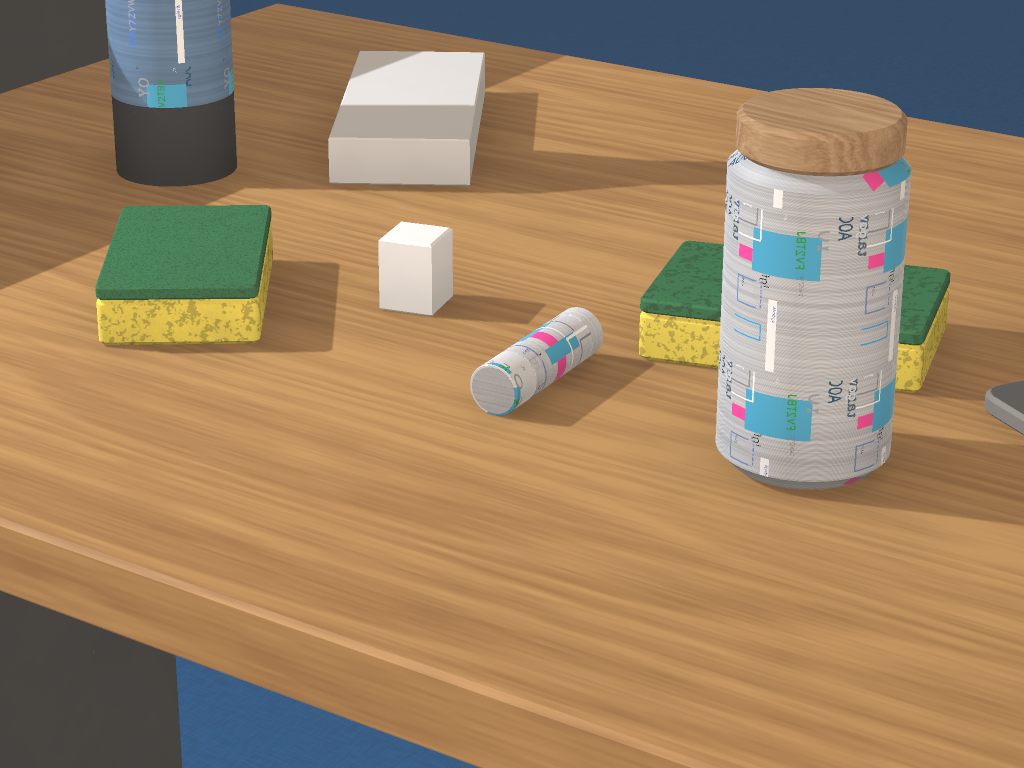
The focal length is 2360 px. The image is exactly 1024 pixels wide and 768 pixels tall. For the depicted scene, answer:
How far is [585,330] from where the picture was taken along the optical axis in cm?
94.3

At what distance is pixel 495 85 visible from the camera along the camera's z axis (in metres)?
1.322

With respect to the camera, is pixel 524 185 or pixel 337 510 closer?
pixel 337 510

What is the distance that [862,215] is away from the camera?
2.635 ft

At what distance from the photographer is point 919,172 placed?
3.879 ft

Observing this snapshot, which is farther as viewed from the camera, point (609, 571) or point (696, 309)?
point (696, 309)

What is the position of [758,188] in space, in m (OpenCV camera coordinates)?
(0.084, -0.067, 0.807)

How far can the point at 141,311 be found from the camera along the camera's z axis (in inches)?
37.91

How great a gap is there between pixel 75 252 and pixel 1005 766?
54.5cm

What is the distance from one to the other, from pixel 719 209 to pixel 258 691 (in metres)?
1.507

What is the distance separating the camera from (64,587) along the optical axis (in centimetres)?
81.5

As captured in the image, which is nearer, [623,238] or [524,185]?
[623,238]

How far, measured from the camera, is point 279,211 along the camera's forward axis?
1.124m

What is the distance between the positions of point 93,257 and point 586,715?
445mm

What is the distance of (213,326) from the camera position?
967mm

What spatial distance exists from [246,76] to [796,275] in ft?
1.958

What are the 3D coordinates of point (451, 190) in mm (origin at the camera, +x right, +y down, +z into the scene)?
(-30, -94, 1154)
